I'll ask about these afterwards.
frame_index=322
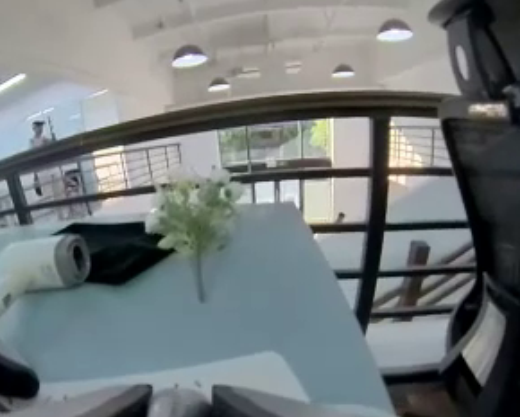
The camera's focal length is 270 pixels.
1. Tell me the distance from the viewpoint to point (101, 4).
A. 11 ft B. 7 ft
A
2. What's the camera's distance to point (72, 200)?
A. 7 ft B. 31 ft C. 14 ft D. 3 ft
D
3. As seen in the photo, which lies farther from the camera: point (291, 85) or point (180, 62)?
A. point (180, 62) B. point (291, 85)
B
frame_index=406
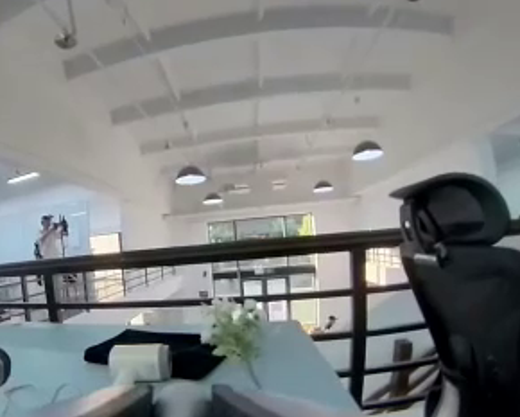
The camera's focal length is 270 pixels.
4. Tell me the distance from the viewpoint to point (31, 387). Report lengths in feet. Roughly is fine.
1 ft.
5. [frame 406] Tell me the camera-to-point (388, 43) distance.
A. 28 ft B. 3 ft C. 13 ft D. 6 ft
C
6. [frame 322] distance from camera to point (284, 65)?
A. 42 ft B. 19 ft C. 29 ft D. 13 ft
B
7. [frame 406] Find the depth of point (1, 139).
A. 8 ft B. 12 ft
A
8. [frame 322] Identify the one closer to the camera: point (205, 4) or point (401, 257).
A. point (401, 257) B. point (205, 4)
A
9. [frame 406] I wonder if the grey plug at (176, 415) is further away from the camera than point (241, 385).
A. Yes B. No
B
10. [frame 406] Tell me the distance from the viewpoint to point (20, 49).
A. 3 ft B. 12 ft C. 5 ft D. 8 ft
D
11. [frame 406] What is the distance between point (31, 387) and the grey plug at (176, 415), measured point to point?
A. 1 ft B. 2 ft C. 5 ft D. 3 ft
B
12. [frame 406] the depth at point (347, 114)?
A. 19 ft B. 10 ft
A
